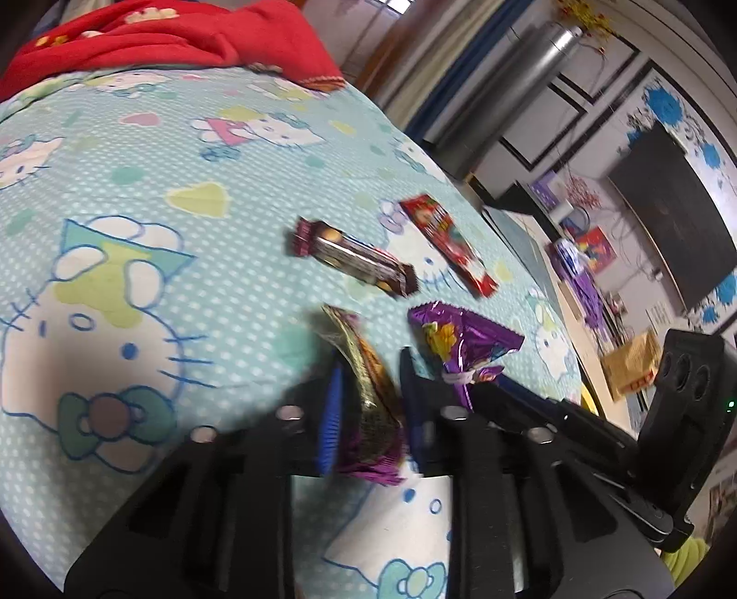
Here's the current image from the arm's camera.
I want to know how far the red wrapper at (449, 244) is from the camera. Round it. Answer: ~9 in
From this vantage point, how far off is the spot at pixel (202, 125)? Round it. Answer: ~7 in
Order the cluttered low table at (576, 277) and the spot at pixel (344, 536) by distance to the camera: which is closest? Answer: the spot at pixel (344, 536)
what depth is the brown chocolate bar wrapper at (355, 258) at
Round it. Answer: ~6 in
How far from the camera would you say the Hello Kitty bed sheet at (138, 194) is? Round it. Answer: ~4 in
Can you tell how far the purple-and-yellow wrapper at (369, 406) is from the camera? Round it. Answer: ~4 in
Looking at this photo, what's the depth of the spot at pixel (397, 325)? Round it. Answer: ~6 in
